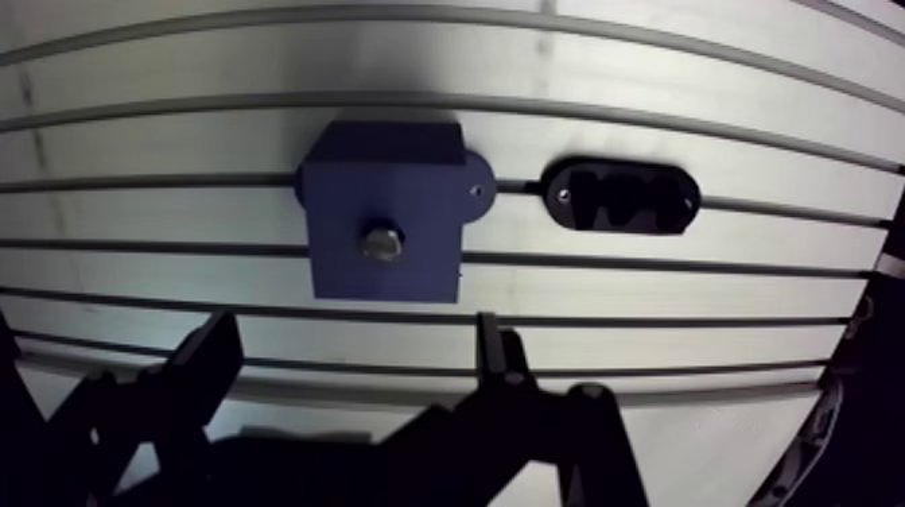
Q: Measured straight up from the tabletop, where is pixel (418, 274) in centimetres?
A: 7 centimetres.
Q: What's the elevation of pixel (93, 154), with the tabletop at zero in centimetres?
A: 0 centimetres.
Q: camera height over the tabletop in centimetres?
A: 29 centimetres.
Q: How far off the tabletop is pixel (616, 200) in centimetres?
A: 2 centimetres.
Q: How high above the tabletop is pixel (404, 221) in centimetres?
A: 7 centimetres.
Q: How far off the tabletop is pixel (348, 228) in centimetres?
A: 7 centimetres.
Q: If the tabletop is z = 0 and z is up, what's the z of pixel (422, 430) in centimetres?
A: 22 centimetres.
